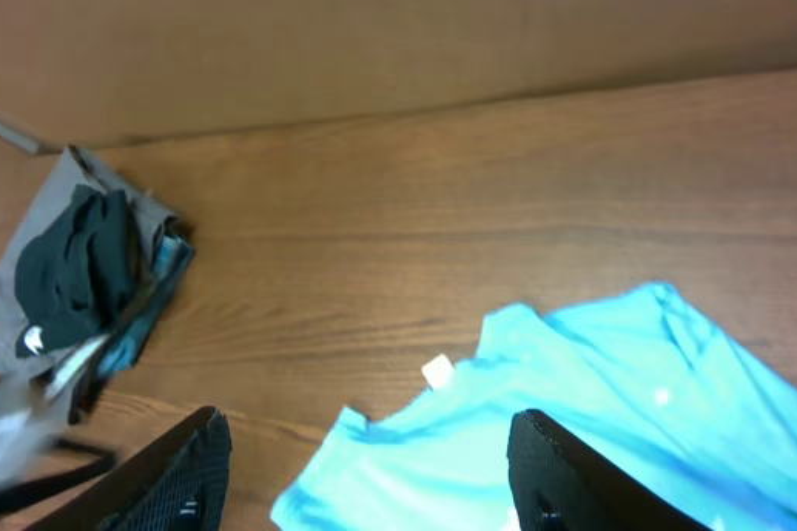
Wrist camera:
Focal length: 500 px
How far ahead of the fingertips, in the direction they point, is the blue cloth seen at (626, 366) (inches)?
10.5 in

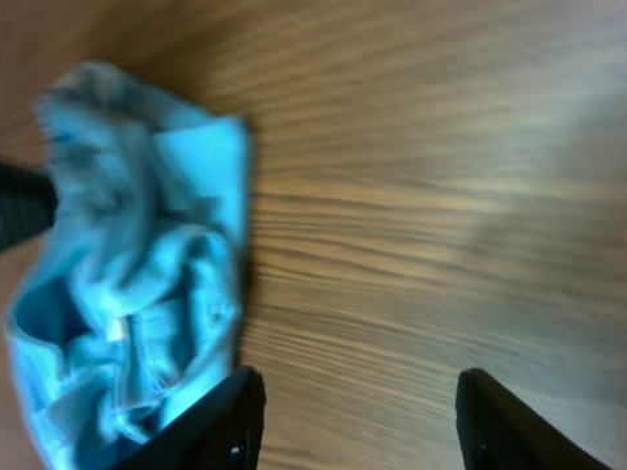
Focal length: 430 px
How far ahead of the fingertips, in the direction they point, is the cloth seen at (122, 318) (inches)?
4.8 in

